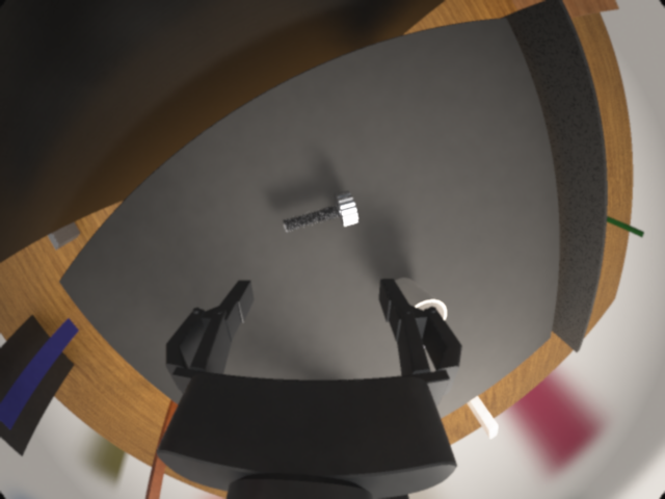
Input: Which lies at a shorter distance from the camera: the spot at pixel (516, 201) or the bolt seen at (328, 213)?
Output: the bolt seen at (328, 213)
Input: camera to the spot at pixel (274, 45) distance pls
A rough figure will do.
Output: 37 centimeters
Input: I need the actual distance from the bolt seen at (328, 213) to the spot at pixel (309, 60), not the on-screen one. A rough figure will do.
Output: 51 centimeters
